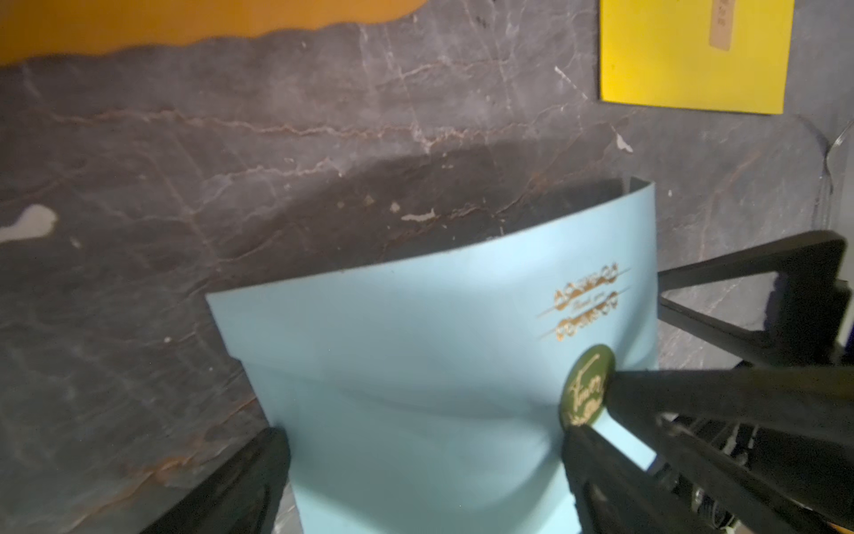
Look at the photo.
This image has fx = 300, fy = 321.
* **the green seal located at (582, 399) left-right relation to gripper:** right
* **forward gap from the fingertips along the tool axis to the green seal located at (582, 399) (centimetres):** 1.0
